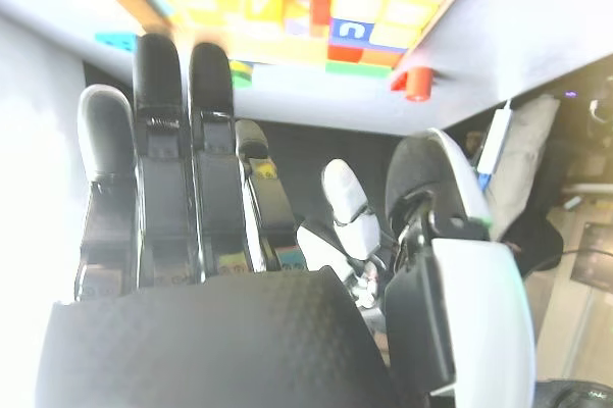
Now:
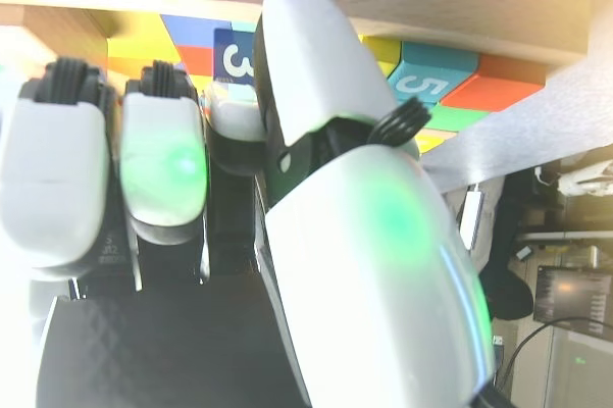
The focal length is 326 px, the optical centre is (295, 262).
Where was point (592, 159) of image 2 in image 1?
out of view
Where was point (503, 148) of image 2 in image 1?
[527, 44]
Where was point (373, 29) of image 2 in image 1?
out of view
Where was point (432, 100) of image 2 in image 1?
out of view
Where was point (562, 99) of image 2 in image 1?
out of view
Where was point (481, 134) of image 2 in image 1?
[499, 21]
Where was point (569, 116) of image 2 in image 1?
out of view
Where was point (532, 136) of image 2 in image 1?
[557, 23]
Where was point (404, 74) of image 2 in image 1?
out of view
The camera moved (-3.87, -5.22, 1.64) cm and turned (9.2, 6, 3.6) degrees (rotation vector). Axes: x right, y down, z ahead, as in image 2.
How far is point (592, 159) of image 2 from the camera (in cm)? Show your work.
In image 1: out of view, so can't triangulate
Depth by eye: about 84.9 cm
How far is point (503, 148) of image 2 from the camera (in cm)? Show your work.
In image 1: (527, 44)
Lens distortion: too large to triangulate
Depth by eye: about 32.9 cm
